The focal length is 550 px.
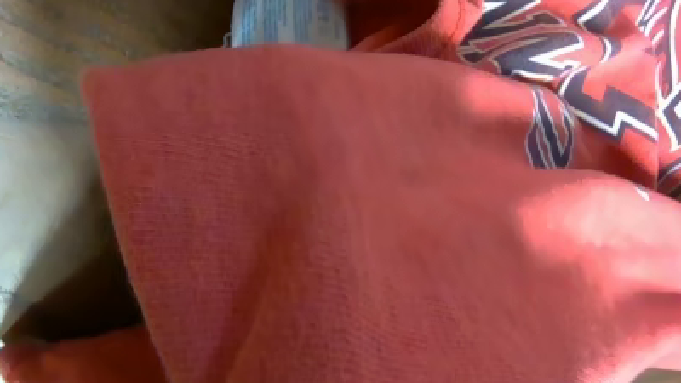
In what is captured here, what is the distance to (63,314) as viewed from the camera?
171mm

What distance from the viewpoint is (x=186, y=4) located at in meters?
0.157

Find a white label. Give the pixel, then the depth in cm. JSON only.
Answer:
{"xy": [283, 5], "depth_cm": 16.0}

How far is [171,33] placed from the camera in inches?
6.20

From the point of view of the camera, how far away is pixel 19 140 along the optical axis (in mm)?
148

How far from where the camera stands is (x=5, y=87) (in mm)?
142

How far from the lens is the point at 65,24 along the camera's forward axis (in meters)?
0.143

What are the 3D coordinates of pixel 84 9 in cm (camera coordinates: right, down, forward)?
(-7.1, -5.0, 14.5)

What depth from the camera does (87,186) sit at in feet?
0.529

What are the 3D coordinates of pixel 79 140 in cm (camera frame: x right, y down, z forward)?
(-7.7, -1.5, 15.5)

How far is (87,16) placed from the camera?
0.477ft

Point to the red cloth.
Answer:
(394, 269)
